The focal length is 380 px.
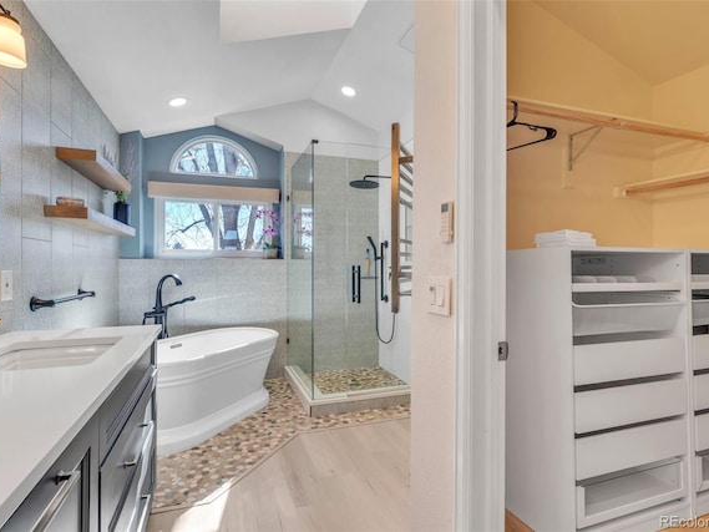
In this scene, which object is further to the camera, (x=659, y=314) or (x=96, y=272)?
(x=96, y=272)

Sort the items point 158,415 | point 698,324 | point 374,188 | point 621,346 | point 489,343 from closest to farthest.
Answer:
point 489,343
point 621,346
point 698,324
point 158,415
point 374,188

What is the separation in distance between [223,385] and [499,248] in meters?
2.30

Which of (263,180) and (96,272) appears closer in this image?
(96,272)

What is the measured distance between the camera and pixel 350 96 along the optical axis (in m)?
3.71

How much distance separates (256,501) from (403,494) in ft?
2.46

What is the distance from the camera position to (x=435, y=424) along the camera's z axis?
4.18 ft

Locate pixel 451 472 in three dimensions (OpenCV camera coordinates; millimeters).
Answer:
(296, 634, 1164)

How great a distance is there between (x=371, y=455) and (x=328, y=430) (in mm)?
450

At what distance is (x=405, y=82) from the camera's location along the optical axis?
10.5 ft

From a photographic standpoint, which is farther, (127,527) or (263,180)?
(263,180)

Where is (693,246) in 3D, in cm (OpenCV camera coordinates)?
(185, -11, 213)

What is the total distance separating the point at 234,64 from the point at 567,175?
236 cm

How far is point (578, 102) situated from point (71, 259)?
9.79 ft

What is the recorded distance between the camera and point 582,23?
1.89 meters

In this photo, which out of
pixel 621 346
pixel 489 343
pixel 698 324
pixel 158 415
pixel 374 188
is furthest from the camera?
pixel 374 188

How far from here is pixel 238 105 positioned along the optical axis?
140 inches

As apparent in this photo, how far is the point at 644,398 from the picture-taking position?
1.57m

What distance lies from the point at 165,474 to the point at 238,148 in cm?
309

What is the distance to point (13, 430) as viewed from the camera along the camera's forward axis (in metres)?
0.63

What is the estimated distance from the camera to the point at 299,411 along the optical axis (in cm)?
301

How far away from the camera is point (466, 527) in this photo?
3.62 ft

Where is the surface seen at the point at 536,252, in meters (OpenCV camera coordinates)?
(0.73, -0.06, 1.53)
